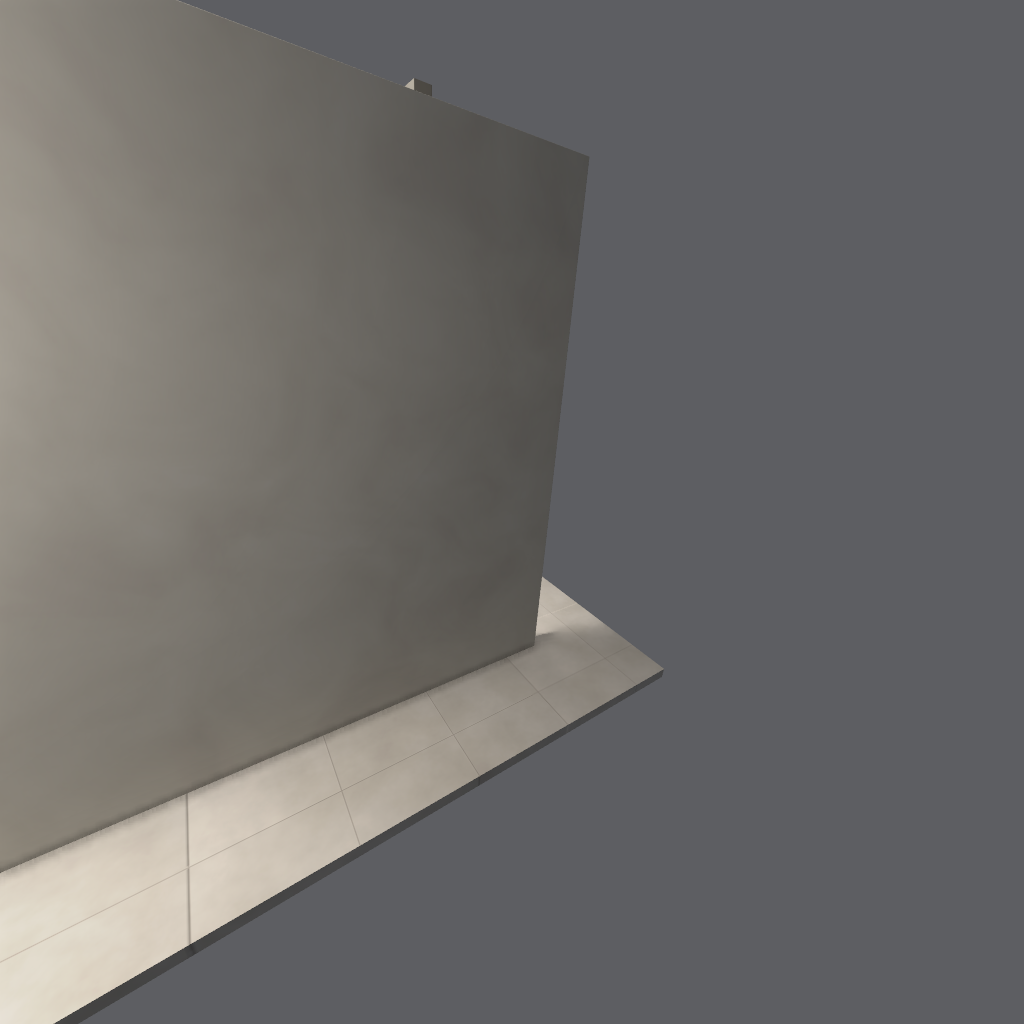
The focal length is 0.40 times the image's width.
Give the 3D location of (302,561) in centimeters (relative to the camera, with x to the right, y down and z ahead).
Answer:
(-65.5, 15.5, 136.5)

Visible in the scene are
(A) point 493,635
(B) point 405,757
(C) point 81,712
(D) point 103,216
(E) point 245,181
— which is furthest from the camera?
(A) point 493,635

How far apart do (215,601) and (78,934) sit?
0.849 m

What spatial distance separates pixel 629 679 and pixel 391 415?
1575mm

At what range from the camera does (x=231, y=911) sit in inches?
45.54

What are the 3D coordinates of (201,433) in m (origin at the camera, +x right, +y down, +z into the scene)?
(-0.780, -0.197, 1.098)

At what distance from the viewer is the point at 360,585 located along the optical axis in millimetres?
1513

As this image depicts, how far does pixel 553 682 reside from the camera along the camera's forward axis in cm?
198.7

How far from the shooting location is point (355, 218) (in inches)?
44.08

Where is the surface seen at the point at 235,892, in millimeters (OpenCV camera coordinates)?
(-756, 1041, 1195)

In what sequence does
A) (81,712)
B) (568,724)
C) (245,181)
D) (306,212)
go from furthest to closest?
1. (568,724)
2. (81,712)
3. (306,212)
4. (245,181)

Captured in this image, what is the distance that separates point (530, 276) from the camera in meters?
1.458

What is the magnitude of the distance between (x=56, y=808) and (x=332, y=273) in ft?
5.439

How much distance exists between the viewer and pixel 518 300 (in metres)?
1.464

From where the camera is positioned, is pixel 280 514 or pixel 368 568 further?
pixel 368 568

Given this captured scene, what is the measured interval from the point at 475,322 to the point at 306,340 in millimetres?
518

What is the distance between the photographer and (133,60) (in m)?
0.827

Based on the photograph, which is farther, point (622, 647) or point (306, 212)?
point (622, 647)

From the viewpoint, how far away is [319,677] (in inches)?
61.13

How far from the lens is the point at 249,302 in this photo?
1.058 m

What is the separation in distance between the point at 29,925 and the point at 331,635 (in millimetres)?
949

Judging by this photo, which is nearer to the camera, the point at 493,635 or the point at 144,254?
the point at 144,254

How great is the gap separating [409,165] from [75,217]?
2.406 ft
